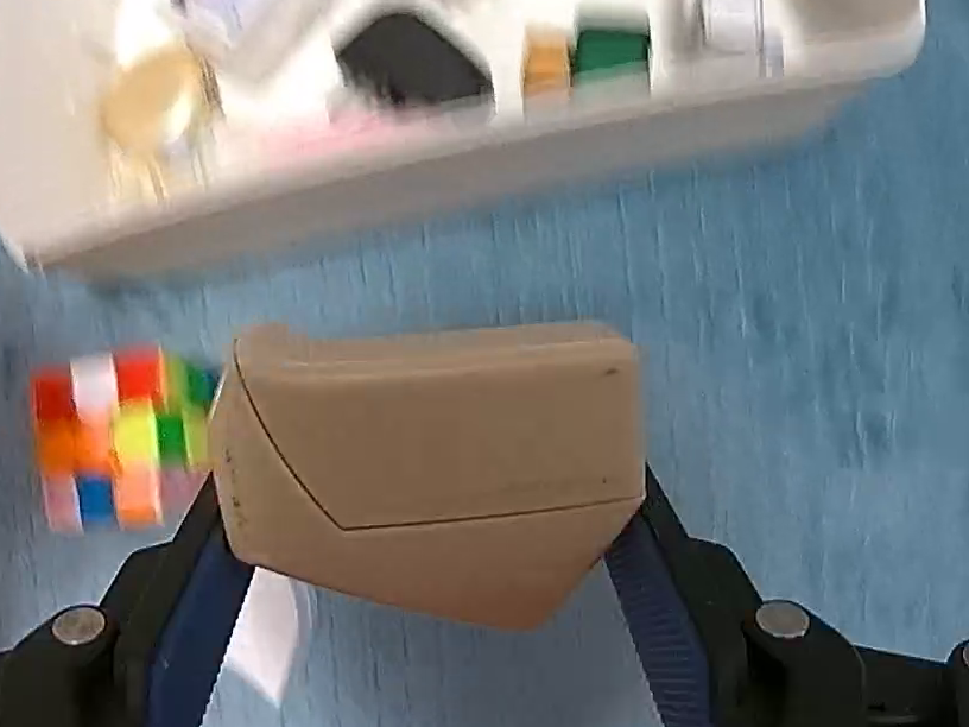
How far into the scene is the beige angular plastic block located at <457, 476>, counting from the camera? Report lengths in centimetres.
It's about 9.1 cm away.

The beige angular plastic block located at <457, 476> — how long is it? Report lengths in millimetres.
55 mm end to end.

